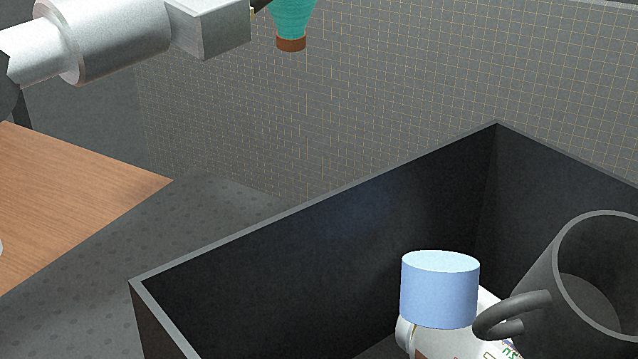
Tell which is farther away: the surface at (465, 243) or the cylinder at pixel (439, 289). Tell me briefly.
=> The surface at (465, 243), it's more distant.
Tell which is farther away: the mug at pixel (590, 284) or the surface at (241, 226). Tell me briefly.
=> The surface at (241, 226), it's more distant.
Tell which is farther away: the surface at (491, 271) or the surface at (228, 1). Tell me briefly.
=> The surface at (491, 271), it's more distant.
Tell which is farther away: the surface at (374, 347) or the surface at (625, 342). Tell me briefly.
=> The surface at (374, 347), it's more distant.
